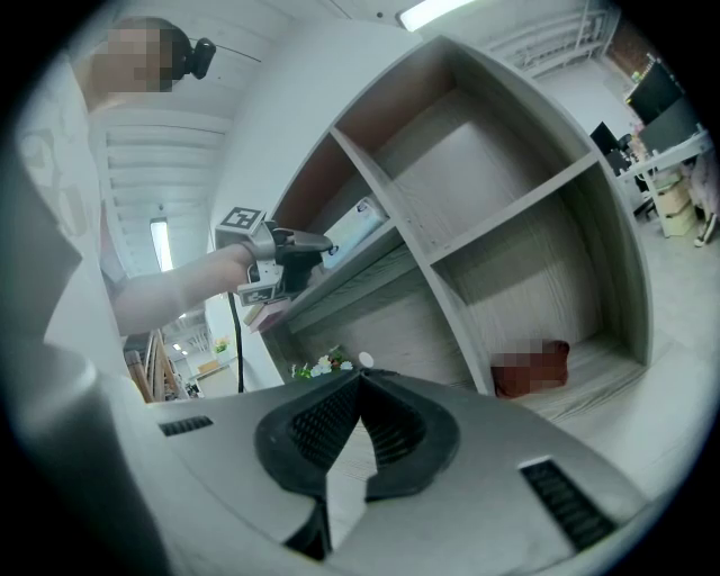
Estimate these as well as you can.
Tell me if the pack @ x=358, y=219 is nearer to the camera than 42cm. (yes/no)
Yes
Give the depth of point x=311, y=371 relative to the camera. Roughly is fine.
41cm
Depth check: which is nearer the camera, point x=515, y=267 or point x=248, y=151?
Point x=515, y=267
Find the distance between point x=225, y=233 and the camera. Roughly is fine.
21cm
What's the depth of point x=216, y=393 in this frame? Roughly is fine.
110cm
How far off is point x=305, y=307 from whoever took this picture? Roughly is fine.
52cm
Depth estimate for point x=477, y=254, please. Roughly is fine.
27cm
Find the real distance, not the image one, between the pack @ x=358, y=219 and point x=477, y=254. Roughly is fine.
22cm
